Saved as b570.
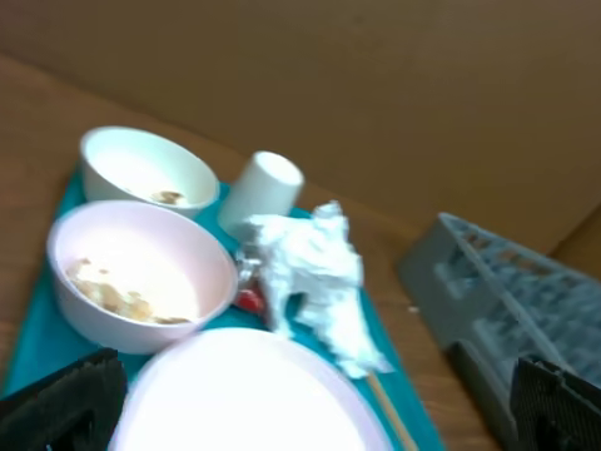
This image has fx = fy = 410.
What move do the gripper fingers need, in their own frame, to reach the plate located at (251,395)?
left 4.7 centimeters / down 15.7 centimeters / forward 13.1 centimeters
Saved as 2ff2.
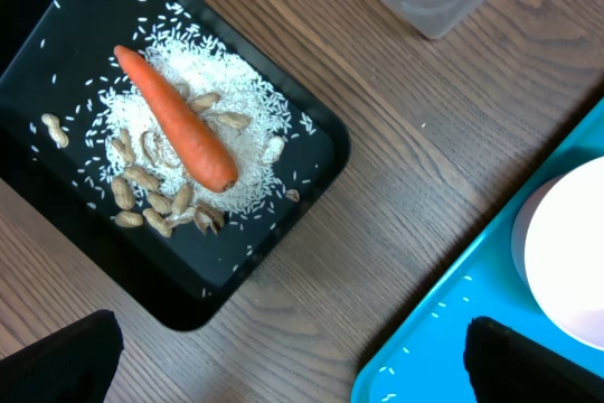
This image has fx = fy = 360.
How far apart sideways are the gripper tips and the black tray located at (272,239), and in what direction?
left 1.6 centimeters
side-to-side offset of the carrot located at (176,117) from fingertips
left 7.9 centimeters
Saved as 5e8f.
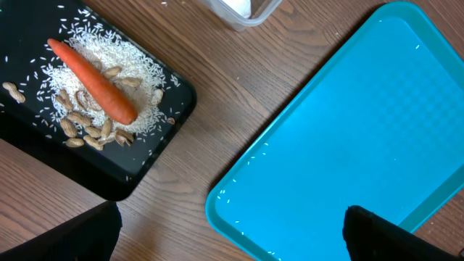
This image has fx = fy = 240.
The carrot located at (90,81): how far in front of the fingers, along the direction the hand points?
20.3 centimeters
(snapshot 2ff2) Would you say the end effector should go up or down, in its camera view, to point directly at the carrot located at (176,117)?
up
